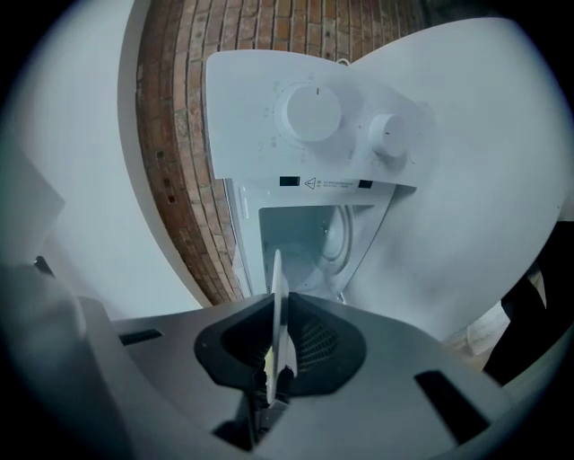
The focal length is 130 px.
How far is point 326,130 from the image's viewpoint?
0.078m

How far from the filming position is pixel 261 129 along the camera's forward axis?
8.5 cm

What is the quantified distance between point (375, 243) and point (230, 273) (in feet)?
2.726

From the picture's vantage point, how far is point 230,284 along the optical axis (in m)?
0.882

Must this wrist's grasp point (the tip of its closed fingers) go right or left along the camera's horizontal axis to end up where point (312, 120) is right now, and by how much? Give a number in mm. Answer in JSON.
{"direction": "right", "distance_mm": 24}

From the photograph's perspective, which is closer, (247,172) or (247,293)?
(247,172)

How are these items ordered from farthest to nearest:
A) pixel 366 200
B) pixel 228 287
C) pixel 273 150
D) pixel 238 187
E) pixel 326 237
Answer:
pixel 228 287
pixel 326 237
pixel 366 200
pixel 238 187
pixel 273 150

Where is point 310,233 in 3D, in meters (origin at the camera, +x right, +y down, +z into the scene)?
(0.089, 0.017, 0.497)

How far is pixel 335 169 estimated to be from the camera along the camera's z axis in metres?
0.112

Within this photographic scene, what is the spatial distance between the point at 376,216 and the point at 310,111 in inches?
7.76

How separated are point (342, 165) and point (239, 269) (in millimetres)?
211

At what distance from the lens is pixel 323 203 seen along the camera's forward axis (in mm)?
170

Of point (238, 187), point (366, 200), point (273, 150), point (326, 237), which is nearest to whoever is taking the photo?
point (273, 150)

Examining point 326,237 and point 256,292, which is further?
point 326,237

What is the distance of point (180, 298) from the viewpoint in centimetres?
69.2

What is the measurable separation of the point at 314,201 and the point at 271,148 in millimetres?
89

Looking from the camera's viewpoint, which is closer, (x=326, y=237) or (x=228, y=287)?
(x=326, y=237)

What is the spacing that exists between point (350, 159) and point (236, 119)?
0.321ft

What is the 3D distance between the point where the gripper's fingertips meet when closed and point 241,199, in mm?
105

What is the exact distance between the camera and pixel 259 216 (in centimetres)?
16.9

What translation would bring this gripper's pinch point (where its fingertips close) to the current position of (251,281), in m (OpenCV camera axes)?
(-0.060, 0.047, 0.136)

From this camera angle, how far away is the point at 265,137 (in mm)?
89

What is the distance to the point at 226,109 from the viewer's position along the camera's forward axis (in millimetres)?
72

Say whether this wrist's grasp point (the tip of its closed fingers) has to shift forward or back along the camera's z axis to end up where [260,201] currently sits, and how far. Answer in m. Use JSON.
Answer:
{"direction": "forward", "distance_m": 0.047}

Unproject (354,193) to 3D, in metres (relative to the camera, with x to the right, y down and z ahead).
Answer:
(0.091, -0.047, 0.168)

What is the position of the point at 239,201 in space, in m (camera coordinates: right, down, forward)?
(-0.054, -0.031, 0.149)

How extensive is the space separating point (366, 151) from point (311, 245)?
0.411m
